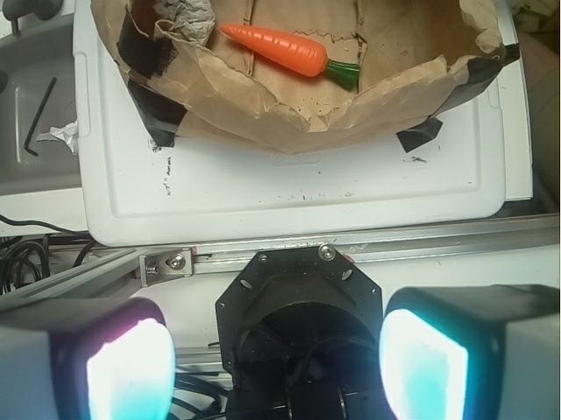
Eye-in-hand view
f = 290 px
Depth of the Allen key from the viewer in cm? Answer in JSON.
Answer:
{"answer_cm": 30.8}
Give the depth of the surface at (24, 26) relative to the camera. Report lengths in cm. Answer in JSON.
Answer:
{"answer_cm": 29.1}
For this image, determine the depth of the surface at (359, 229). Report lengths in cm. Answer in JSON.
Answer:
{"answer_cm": 27.9}
